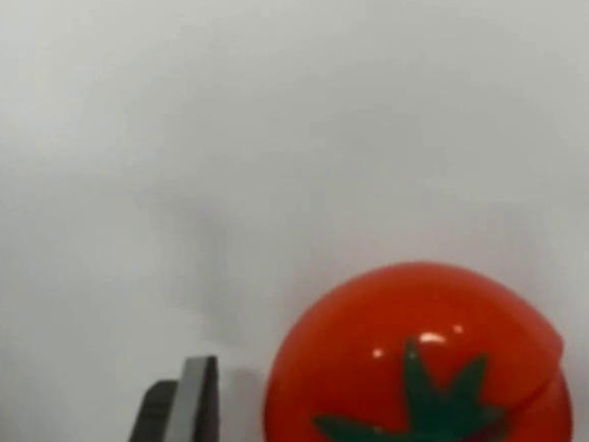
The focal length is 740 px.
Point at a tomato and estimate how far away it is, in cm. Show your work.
Position in the image: (419, 419)
Endpoints: (264, 419), (568, 396)
Size in pixels = sqrt((568 - 264)^2 + (419 - 396)^2) = 305 px
Actual size: about 6.0 cm
Distance from the camera = focal length * actual size / size in pixels = 740 * 6.0 / 305 = 14.6 cm
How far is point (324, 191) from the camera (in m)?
0.161
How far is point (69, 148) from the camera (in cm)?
16.7
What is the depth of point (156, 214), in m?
0.167
